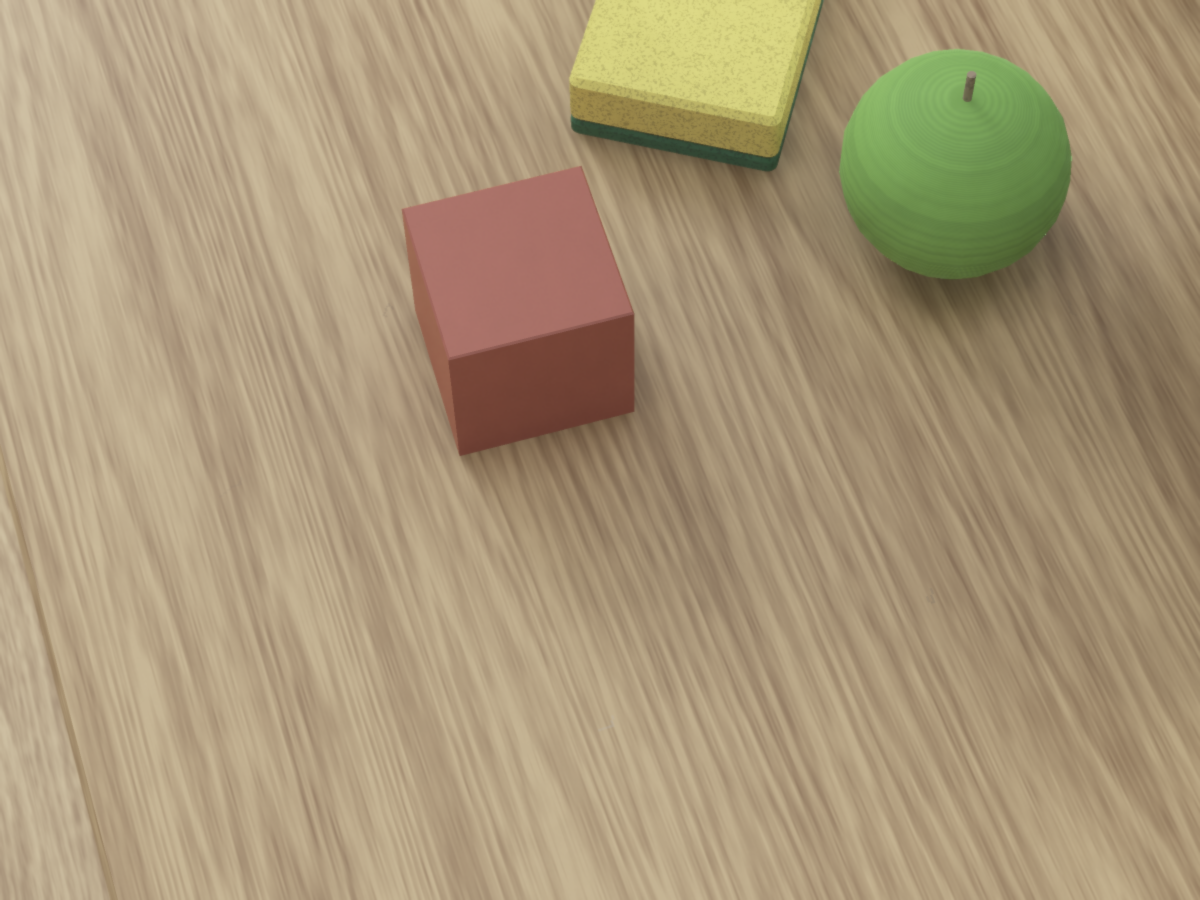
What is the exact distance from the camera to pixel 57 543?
2.200 feet

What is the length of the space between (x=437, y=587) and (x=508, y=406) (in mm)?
52

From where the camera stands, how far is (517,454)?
683 mm

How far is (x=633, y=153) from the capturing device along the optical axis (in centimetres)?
73.5

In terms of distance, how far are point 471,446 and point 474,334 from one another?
0.047 meters

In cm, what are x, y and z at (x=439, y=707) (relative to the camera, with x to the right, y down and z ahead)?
(-4.2, 6.7, 64.5)

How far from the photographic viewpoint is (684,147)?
730 mm

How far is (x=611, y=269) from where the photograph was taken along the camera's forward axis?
2.143 ft

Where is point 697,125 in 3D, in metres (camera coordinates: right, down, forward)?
(0.028, -0.094, 0.719)

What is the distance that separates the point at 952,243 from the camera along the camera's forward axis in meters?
0.674

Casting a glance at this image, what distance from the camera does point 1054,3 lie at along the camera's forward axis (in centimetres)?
76.2

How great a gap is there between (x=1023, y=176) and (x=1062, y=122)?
0.090ft

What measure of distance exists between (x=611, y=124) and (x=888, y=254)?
0.312 feet

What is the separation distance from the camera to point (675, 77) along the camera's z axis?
0.718 m

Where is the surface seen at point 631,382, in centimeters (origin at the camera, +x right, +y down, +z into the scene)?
(0.9, -1.8, 67.5)

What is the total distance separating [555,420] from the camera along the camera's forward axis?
0.681 m

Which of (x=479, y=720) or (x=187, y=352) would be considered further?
(x=187, y=352)

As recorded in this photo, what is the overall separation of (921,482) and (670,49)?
149 mm

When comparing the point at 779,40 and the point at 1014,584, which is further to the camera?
the point at 779,40

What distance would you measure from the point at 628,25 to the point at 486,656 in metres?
0.197

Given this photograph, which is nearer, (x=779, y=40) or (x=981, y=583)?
(x=981, y=583)
